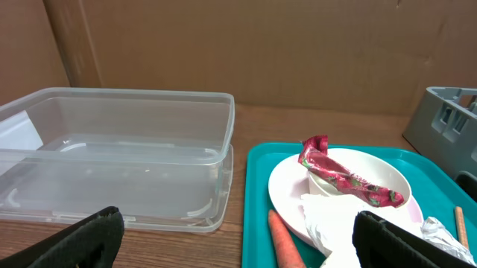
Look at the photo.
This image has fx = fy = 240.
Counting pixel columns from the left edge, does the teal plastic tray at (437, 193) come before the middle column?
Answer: no
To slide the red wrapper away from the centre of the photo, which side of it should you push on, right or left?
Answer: left
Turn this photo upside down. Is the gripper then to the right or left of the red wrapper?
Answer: right
